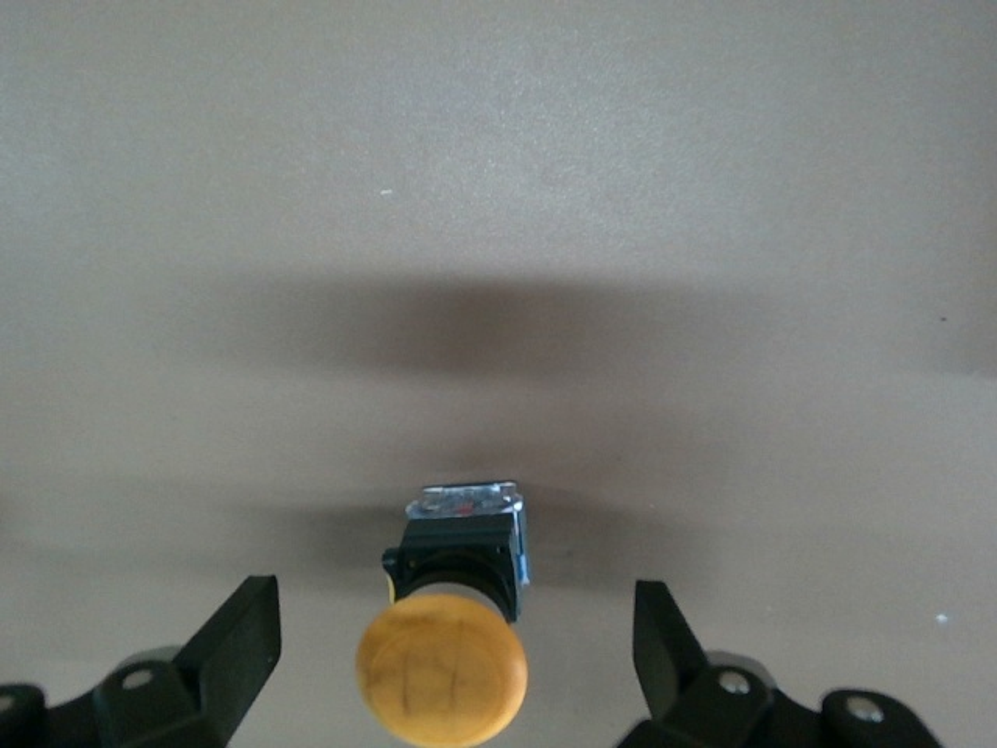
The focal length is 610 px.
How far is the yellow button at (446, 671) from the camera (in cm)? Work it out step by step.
Real span ≈ 3.8 cm
Edge pixels: (357, 671), (527, 671)
Span in pixels = 527 - 357 = 170 px
Depth = focal length × real span / span in pixels = 610 × 3.8 / 170 = 13.6 cm
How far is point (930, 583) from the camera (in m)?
0.208
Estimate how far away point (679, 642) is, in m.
0.119
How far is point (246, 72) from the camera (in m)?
0.179
